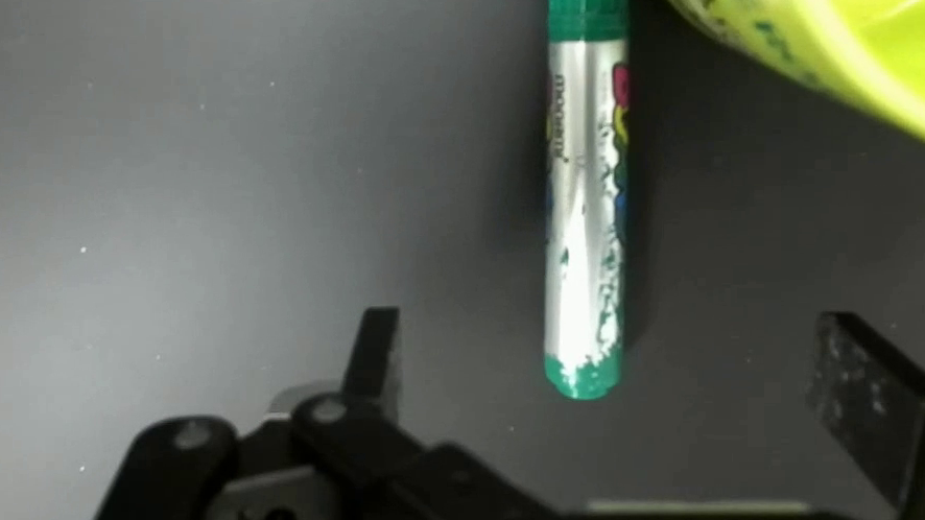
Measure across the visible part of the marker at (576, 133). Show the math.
Physical size ≈ 1.7 cm
Edges: (547, 133), (625, 133)
Size in the image = 625 - 547 = 78 px
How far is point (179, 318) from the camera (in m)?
0.207
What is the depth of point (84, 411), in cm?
22.0
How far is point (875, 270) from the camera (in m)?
0.194
